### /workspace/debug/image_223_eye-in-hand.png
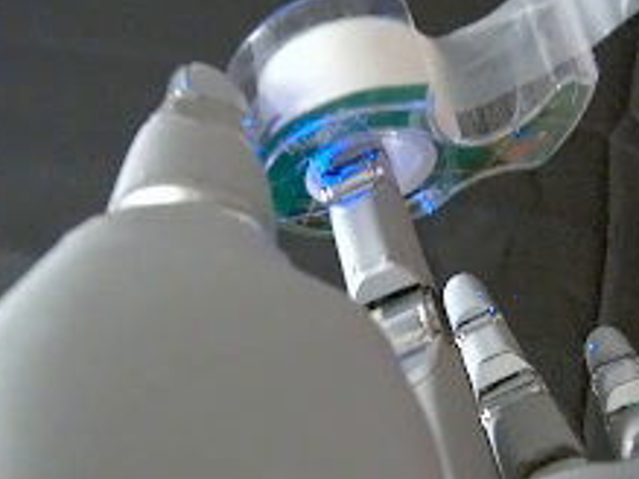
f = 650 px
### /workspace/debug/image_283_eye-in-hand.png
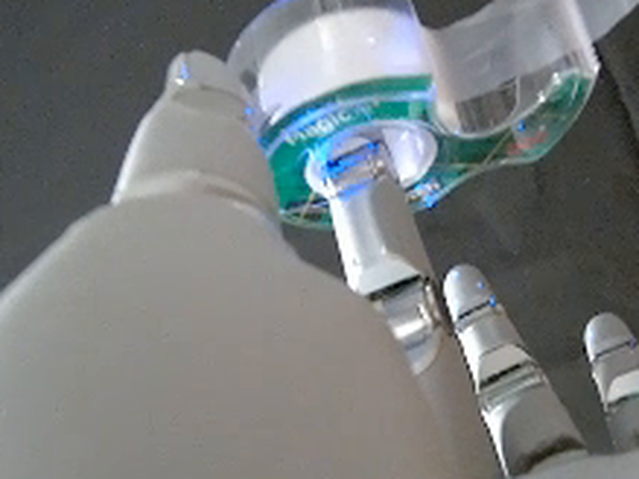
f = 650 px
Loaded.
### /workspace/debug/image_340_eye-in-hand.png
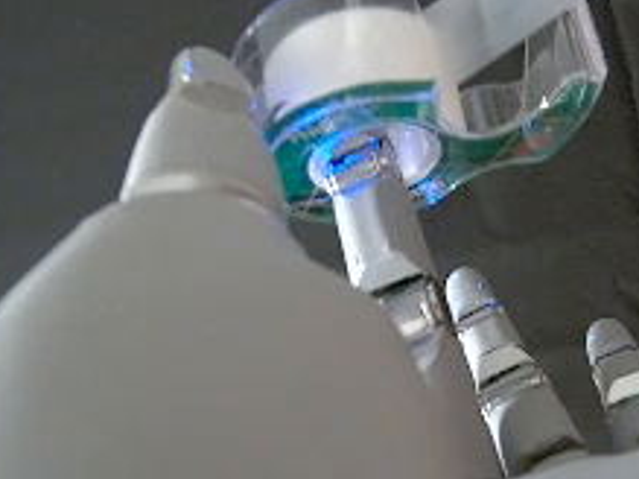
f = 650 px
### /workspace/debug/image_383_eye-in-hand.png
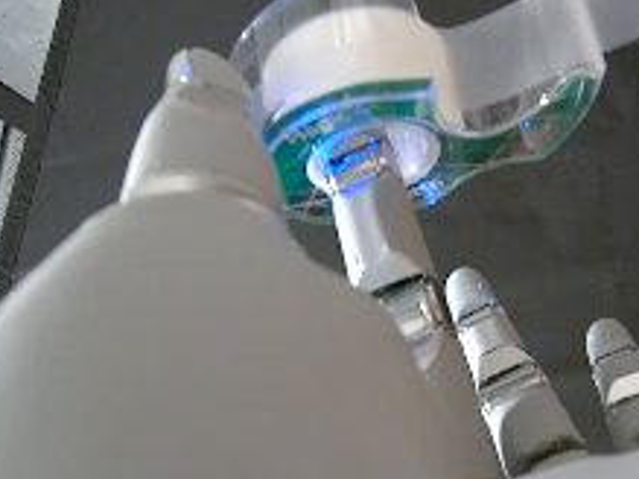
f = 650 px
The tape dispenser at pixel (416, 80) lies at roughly 129 millimetres from the camera.
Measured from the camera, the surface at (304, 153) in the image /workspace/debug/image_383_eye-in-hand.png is 138 millimetres away.
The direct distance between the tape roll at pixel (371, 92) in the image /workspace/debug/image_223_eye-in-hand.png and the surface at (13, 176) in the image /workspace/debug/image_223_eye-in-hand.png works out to 634 millimetres.
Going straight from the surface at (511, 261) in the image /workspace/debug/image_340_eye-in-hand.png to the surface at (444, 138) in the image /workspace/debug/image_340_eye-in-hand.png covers 416 millimetres.
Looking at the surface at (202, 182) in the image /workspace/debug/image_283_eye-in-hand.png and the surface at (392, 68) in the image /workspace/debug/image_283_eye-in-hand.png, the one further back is the surface at (392, 68) in the image /workspace/debug/image_283_eye-in-hand.png.
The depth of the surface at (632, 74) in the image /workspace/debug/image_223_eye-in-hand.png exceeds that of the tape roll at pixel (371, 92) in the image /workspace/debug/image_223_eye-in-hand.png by 485 millimetres.
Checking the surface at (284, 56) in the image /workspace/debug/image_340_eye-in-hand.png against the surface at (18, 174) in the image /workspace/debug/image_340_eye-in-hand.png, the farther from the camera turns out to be the surface at (18, 174) in the image /workspace/debug/image_340_eye-in-hand.png.
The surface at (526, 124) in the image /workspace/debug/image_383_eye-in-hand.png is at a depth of 140 millimetres.
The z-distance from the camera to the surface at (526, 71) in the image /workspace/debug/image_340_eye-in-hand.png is 138 millimetres.
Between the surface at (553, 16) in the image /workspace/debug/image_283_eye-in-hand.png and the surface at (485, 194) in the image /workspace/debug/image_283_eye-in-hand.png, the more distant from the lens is the surface at (485, 194) in the image /workspace/debug/image_283_eye-in-hand.png.
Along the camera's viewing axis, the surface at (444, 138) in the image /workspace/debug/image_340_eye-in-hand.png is 134 millimetres out.
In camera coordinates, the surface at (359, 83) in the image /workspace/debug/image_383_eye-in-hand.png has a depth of 129 millimetres.
